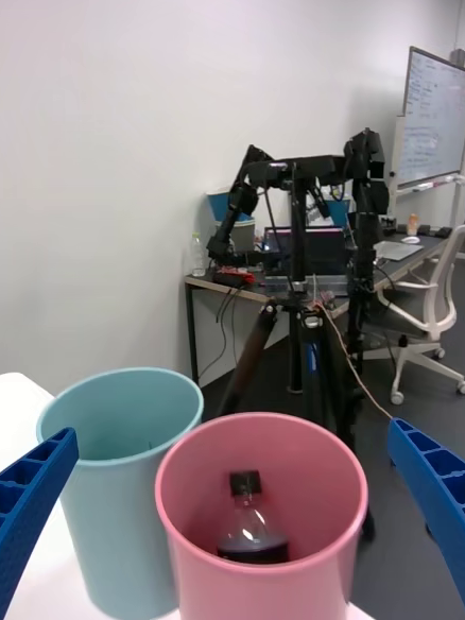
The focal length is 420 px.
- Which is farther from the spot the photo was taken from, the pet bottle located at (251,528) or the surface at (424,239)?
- the surface at (424,239)
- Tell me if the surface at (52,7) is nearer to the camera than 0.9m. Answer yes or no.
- no
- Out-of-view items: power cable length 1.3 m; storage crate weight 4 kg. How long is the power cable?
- The power cable is 1.3 m long.
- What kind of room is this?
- It looks like a lab or office workspace with white walls and a dark floor.
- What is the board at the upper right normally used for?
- It is normally used for writing and drawing notes with markers.
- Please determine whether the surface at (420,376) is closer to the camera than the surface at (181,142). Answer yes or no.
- no
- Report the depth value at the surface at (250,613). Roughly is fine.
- 0.3m
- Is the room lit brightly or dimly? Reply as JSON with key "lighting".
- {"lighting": "bright"}
